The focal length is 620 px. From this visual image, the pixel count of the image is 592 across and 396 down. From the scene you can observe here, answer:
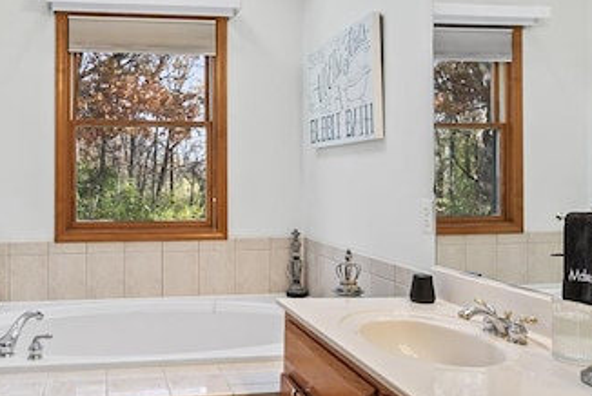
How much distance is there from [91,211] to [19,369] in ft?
4.27

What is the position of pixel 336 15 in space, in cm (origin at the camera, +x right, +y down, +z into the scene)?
(18, -87, 299)

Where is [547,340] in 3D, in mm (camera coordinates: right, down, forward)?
(599, 347, 1664)

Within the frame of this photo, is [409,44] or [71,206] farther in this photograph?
[71,206]

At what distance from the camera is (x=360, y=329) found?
5.90 feet

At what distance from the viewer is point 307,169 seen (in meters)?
3.42

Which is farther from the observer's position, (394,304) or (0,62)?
(0,62)

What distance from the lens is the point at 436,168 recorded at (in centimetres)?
217

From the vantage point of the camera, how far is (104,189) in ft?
10.7

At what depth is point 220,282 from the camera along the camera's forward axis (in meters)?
3.37

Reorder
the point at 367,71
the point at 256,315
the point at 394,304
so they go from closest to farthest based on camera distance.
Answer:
the point at 394,304, the point at 367,71, the point at 256,315

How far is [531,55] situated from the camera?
177cm

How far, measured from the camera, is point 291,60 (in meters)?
3.48

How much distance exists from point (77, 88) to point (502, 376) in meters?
2.63

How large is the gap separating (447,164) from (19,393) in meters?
1.57

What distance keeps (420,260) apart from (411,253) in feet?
0.20

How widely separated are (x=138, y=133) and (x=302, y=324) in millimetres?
1878

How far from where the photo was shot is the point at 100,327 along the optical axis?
2986 millimetres

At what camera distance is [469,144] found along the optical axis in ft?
6.61

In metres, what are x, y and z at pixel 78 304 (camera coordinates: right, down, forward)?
(-1.12, 0.55, 3.04)

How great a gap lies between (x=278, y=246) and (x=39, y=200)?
133 centimetres

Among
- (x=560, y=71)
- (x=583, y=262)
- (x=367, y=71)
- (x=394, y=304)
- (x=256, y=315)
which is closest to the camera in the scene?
(x=583, y=262)

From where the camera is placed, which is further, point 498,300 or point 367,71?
point 367,71
